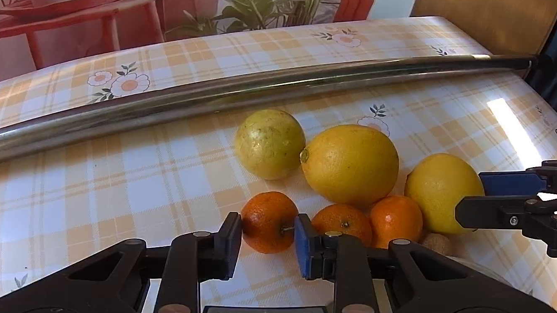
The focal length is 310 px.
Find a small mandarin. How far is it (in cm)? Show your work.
Position in the image: (269, 221)
Edges: (267, 192), (273, 253)
Apparent size = √((273 - 267)² + (253 - 192)²) = 61 px
Real size ≈ 3.1 cm
Distance = focal length × real size / apparent size = 310 × 3.1 / 61 = 15.8 cm
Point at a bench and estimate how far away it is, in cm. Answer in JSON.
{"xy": [104, 181], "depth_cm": 19.9}
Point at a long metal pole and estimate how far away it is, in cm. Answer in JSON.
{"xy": [208, 102], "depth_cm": 23.9}
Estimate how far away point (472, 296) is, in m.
0.057
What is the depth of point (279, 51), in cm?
34.2
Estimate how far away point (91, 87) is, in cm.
26.8
